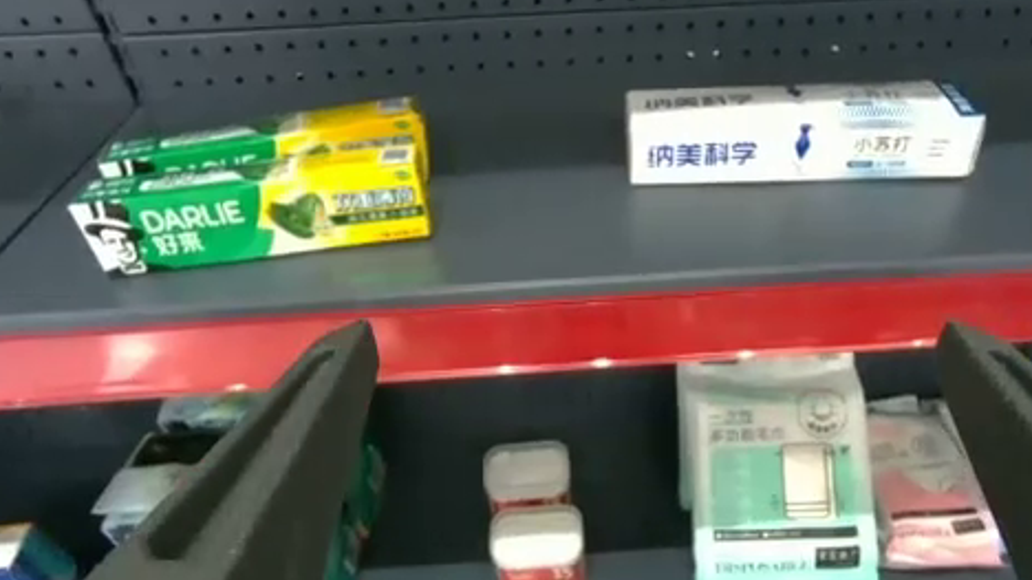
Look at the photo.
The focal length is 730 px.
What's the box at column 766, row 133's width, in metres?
Just about 0.057 metres.
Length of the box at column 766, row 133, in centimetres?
21.3 centimetres.
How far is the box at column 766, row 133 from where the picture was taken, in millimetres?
I'd estimate 442 millimetres.
